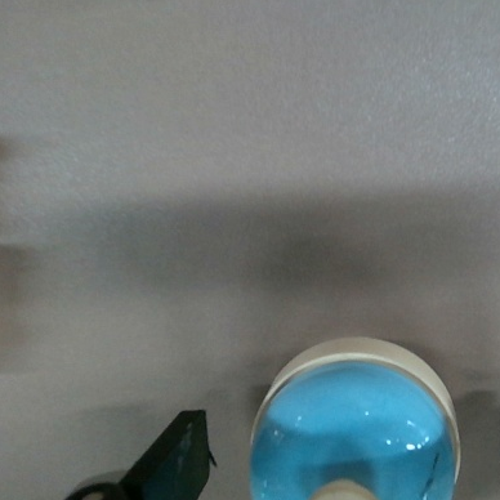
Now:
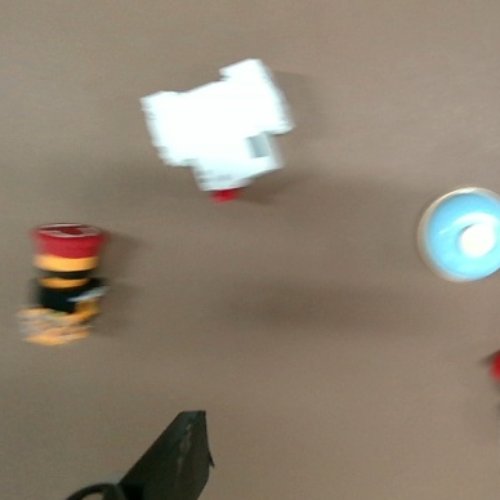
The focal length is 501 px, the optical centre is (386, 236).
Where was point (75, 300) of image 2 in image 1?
out of view
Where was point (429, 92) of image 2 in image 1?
out of view
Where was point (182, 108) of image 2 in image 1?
out of view
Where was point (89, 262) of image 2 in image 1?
out of view
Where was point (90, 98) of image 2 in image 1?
out of view
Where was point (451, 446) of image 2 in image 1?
out of view
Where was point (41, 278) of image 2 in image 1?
out of view
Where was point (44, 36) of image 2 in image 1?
out of view
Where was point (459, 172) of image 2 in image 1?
out of view
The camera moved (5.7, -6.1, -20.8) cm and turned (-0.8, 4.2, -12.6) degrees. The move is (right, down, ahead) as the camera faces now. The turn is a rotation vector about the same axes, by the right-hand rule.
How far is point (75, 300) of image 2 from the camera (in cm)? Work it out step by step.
Match in image 1: out of view, so can't triangulate
Depth ≈ 32.8 cm
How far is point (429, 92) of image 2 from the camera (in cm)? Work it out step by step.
Match in image 1: out of view, so can't triangulate
Depth ≈ 33.8 cm
